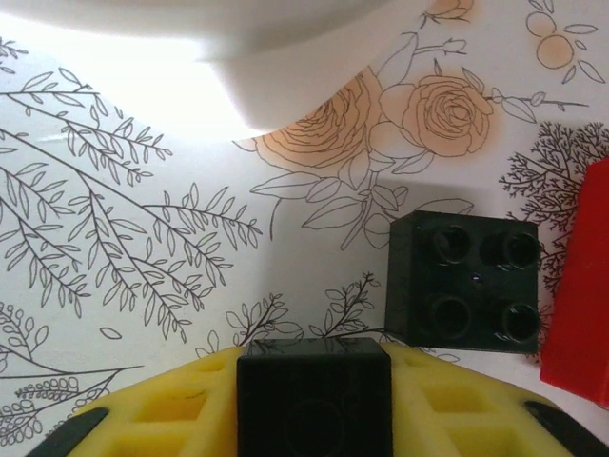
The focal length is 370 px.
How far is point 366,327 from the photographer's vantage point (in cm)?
10.2

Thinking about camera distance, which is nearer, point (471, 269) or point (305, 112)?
point (471, 269)

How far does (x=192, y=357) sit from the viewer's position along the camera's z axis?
9.7 cm

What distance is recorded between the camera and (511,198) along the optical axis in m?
0.110

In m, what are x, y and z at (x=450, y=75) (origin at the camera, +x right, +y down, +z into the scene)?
(0.044, -0.047, 0.113)

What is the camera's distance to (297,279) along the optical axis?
102 mm

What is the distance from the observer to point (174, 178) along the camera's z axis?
0.338ft

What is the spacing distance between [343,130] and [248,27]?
41mm

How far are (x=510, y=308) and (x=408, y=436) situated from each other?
39 millimetres

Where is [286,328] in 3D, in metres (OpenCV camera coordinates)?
(-0.006, 0.027, 0.100)

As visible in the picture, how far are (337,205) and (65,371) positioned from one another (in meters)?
0.084

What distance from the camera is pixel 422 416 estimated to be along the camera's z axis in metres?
0.060

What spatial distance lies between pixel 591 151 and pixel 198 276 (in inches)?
4.88

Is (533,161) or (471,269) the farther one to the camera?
(533,161)

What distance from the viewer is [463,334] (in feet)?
0.275

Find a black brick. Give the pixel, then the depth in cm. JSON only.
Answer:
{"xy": [315, 400], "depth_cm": 7.6}

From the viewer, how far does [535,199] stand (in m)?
0.110
